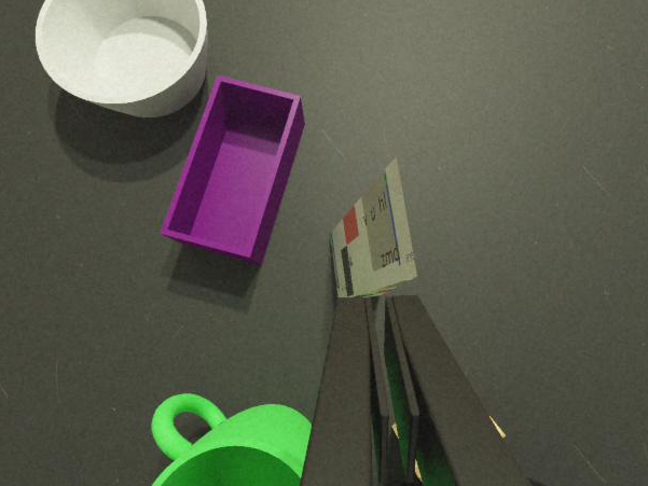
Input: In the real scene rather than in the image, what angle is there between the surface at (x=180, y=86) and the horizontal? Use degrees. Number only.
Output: 74
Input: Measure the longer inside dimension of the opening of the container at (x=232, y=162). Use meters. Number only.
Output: 0.111
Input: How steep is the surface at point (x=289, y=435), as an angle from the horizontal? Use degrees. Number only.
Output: 89
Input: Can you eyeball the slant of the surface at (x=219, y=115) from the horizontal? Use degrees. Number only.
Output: 90
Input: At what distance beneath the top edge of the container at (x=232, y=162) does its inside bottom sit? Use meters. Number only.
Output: 0.037
